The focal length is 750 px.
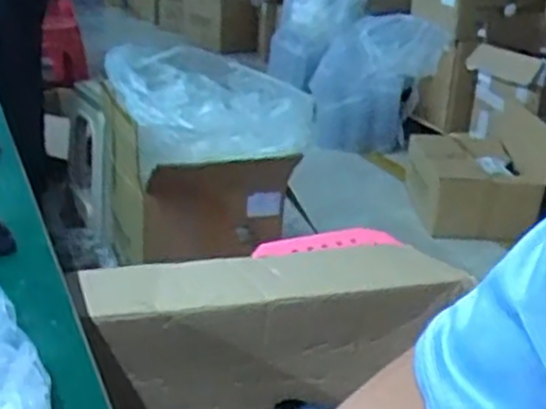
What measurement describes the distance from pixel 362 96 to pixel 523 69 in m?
0.641

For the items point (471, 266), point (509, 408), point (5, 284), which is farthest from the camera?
point (471, 266)

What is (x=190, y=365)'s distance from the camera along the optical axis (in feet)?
2.545

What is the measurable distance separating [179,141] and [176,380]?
2.848 feet

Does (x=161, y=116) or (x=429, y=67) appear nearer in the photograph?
(x=161, y=116)

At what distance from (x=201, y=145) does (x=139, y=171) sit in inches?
5.65

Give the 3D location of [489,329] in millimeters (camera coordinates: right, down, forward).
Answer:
(91, 52, 316)

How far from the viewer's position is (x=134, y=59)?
6.204ft

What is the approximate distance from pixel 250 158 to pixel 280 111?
5.27 inches

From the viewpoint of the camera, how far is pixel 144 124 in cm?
161.9

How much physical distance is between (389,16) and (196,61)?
40.82 inches

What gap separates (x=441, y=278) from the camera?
2.700 ft

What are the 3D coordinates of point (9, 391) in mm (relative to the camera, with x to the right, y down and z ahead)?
(-164, 117, 462)

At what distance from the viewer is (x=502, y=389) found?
1.015ft

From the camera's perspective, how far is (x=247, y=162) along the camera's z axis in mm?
1621

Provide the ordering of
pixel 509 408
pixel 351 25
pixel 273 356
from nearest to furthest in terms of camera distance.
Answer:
pixel 509 408 < pixel 273 356 < pixel 351 25

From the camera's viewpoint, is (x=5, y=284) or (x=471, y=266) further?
(x=471, y=266)

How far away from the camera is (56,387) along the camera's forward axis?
51.2 centimetres

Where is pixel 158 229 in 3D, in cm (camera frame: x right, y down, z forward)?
(-27.6, 6.0, 179.5)

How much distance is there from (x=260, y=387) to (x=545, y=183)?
1689 millimetres

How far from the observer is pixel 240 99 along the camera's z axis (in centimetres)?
180.9

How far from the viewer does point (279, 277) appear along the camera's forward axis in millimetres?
821
